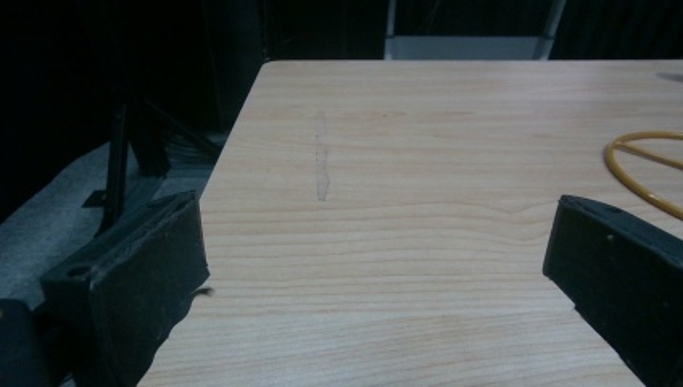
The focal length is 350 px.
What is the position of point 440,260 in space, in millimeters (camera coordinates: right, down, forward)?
(54, 36, 191)

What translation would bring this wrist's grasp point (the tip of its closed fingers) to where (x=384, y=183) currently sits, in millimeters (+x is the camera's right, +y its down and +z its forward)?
(21, -15, 139)

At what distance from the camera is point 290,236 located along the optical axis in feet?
0.681

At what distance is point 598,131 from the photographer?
326 millimetres

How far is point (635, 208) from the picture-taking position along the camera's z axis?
8.99 inches

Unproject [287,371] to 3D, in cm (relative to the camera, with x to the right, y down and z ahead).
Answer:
(-2.2, 7.2, 14.2)

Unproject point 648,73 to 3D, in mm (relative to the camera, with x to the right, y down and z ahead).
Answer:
(423, -166, 479)

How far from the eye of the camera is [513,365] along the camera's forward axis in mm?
143

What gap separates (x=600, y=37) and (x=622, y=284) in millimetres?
2691

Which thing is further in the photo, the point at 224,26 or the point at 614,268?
the point at 224,26

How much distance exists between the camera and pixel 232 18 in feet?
4.355

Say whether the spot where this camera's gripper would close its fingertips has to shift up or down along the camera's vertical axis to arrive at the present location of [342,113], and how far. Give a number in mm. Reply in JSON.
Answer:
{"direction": "up", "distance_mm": 89}

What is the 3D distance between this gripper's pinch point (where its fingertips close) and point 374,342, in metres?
0.069

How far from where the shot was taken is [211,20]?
1.290 m

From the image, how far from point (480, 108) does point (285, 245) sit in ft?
0.895

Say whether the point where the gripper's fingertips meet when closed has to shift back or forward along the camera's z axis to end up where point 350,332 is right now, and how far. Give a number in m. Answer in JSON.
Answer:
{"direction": "forward", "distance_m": 0.042}

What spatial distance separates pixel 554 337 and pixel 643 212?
13.6 cm

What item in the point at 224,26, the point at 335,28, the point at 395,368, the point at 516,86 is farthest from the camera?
the point at 335,28

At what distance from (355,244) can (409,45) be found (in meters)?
1.787

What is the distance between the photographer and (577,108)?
37.0cm

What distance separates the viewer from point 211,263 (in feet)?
0.623

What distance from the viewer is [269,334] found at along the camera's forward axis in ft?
0.508

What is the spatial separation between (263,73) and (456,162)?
30.5 centimetres

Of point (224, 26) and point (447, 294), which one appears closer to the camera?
point (447, 294)

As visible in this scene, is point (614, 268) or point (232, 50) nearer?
point (614, 268)

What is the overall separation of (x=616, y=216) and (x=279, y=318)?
0.441 feet

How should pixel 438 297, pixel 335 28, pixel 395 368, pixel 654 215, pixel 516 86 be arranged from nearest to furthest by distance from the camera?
pixel 395 368 → pixel 438 297 → pixel 654 215 → pixel 516 86 → pixel 335 28
